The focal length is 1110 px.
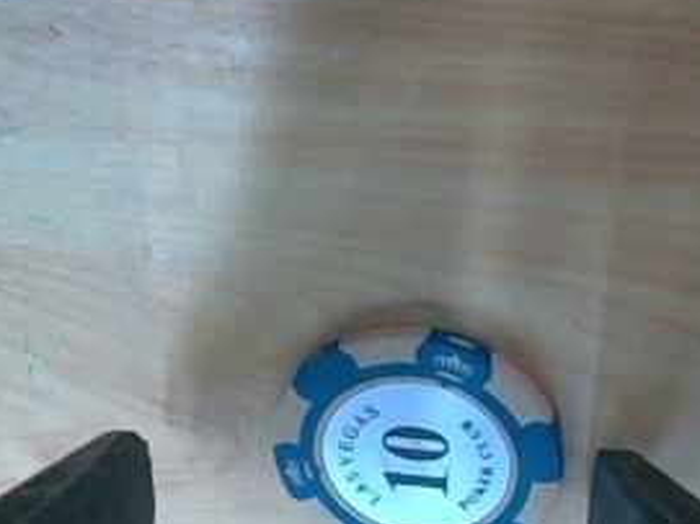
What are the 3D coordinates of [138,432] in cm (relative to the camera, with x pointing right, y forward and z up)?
(-3.1, 16.2, -2.5)

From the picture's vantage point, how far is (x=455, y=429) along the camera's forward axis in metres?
0.146

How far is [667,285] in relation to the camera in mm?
133

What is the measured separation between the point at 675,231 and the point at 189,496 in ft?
0.269

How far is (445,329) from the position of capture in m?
0.143

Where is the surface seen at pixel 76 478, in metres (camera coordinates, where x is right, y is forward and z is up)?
(-0.030, 0.124, -0.024)

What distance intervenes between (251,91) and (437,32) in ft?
0.077

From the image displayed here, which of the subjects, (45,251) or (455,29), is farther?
(45,251)

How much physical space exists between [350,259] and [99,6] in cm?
4.2

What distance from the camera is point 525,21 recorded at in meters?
0.122

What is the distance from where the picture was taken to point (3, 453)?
0.170 metres

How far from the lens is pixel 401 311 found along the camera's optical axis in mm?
143

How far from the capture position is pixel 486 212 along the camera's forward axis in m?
0.134

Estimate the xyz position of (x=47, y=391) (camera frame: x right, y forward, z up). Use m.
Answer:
(-0.044, 0.162, -0.019)

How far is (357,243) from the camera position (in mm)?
140

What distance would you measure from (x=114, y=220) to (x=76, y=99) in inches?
0.65

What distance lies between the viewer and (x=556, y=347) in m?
0.140

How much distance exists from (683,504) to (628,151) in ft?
0.134

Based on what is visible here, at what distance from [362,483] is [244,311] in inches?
1.17
